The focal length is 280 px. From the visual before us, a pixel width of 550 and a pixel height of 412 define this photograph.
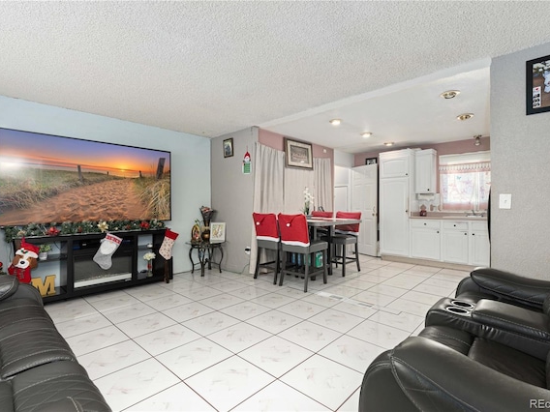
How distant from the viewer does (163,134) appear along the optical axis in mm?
4597

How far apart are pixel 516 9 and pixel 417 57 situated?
701 millimetres

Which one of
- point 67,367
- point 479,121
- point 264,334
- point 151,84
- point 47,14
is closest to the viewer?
point 67,367

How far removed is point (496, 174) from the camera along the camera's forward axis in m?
2.32

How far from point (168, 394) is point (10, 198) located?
296cm

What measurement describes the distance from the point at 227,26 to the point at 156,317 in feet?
8.81

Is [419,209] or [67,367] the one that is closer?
[67,367]

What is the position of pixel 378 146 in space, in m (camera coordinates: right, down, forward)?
(2.24, -1.29, 6.03)

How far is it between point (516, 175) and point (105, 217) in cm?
453

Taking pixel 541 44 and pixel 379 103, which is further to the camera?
pixel 379 103

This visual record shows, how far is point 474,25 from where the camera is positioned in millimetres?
1924

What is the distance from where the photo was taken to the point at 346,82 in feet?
9.49

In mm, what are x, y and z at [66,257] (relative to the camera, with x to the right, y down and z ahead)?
(-2490, 620, 3433)

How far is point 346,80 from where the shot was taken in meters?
2.85

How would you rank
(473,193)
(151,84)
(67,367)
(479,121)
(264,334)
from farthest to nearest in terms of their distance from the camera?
(473,193) → (479,121) → (151,84) → (264,334) → (67,367)

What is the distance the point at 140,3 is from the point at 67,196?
8.99 ft

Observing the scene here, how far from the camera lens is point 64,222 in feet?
11.4

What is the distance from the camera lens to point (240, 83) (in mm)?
2918

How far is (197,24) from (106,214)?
9.43ft

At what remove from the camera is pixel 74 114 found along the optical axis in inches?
147

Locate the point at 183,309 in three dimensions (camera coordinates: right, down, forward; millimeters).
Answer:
(-994, 1125, 3094)

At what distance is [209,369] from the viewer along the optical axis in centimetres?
193

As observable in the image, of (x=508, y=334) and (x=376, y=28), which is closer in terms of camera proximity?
(x=508, y=334)
